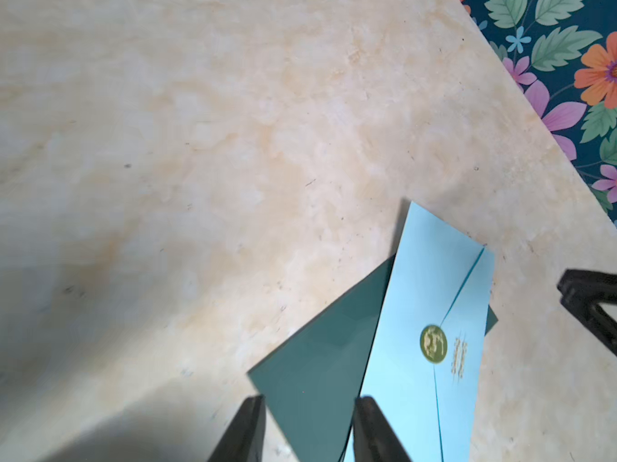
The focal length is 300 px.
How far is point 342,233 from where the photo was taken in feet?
0.89

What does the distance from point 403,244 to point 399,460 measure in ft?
0.76

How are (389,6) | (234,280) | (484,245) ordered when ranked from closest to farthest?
1. (234,280)
2. (484,245)
3. (389,6)

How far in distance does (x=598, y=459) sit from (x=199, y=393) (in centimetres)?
37.9

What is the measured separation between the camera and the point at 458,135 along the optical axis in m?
0.36

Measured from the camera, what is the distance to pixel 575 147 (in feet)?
1.53

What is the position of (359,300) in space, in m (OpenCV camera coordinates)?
(0.043, 0.055, 0.253)

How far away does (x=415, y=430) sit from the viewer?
23.2cm

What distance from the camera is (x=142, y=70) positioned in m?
0.26

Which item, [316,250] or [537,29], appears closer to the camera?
[316,250]

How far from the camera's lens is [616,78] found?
399 mm

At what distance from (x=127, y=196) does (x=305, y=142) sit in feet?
0.51

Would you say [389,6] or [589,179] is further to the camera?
[589,179]

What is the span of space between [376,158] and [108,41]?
0.826ft

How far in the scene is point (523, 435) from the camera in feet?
0.87

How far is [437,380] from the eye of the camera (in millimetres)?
252

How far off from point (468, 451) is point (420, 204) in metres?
0.21

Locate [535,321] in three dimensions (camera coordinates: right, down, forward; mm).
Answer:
(238, 89, 311)

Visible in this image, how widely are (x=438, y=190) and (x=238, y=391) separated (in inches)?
10.36

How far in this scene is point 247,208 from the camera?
0.25 meters

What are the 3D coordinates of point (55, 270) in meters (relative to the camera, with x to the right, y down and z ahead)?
(-0.161, 0.024, 0.198)

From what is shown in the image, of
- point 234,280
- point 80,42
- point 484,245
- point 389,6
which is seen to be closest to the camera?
point 234,280

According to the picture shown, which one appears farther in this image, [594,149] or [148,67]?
[594,149]
